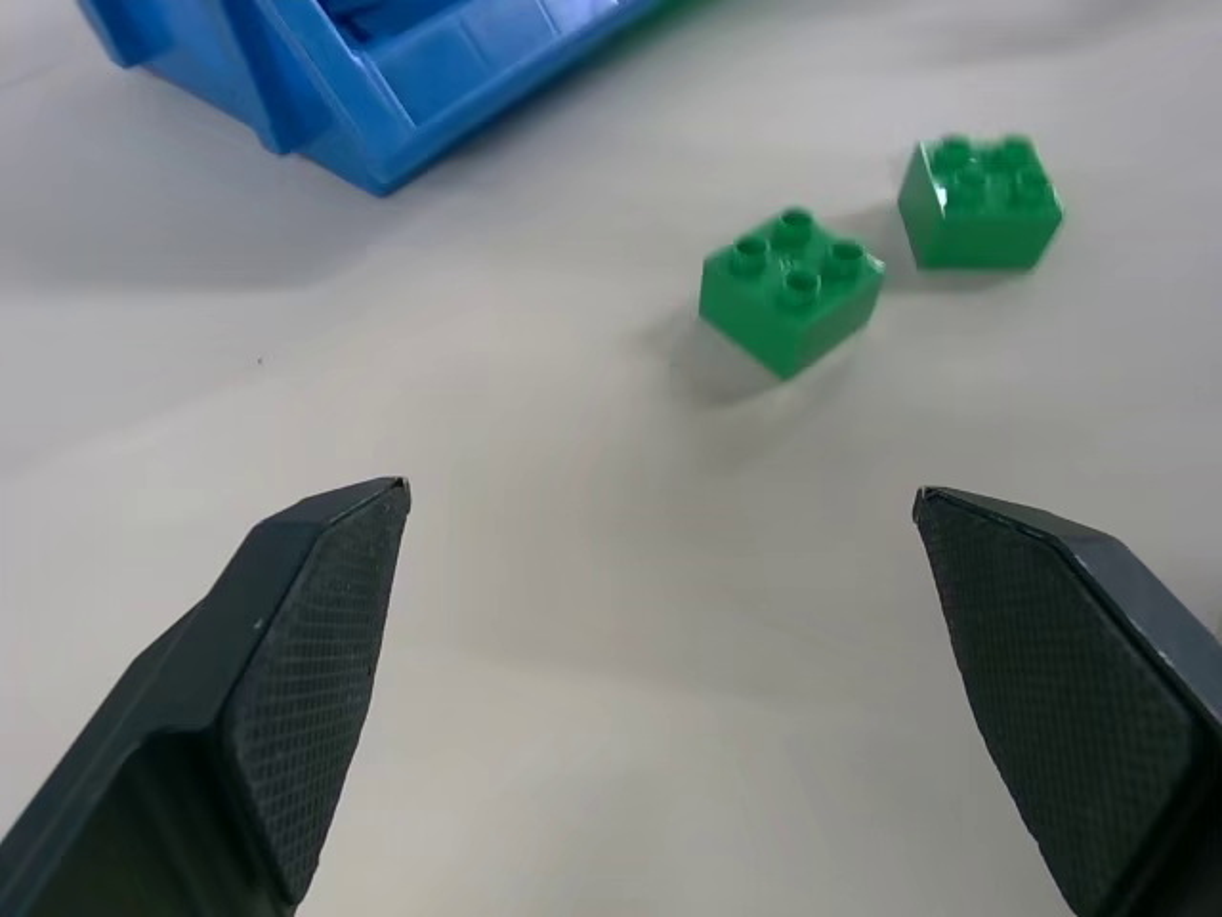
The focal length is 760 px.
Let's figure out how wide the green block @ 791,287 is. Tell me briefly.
Around 38 mm across.
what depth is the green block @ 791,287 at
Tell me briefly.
Its depth is about 181 mm.
